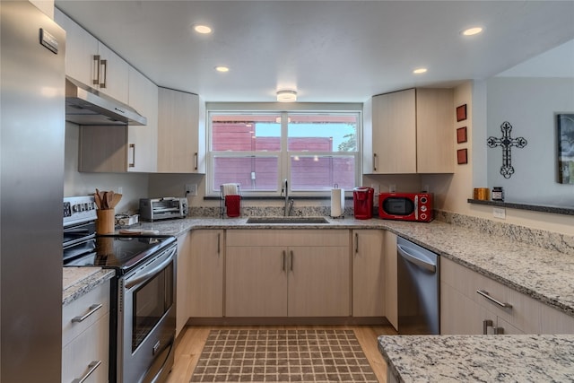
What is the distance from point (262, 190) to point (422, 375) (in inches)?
114

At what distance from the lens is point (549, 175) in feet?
9.24

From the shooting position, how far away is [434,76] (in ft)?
8.13

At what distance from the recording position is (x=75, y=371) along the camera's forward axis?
3.52ft

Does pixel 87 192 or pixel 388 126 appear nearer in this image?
pixel 87 192

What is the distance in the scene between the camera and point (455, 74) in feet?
7.97

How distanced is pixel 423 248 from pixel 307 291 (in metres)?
1.08

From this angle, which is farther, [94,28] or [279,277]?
[279,277]

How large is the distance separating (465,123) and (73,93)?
111 inches

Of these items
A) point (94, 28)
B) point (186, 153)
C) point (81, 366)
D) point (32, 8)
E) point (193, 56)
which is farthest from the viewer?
point (186, 153)

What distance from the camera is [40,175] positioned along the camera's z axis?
0.76 m

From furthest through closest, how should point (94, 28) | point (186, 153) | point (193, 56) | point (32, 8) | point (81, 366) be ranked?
1. point (186, 153)
2. point (193, 56)
3. point (94, 28)
4. point (81, 366)
5. point (32, 8)

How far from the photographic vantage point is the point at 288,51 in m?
2.00

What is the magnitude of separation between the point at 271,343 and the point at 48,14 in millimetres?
2300

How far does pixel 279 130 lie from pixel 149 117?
135cm

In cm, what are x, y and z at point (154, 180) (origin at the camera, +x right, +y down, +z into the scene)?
(-141, -11, 321)

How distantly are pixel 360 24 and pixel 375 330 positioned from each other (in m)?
2.30

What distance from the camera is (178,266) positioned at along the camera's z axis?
2.26 metres

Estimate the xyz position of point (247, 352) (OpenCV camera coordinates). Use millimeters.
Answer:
(-285, 1174, 2213)

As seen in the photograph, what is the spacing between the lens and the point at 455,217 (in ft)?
8.75

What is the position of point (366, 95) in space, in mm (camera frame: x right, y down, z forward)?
(788, -953, 3004)

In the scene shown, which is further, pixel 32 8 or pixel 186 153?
pixel 186 153

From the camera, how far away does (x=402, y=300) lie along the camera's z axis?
89.9 inches
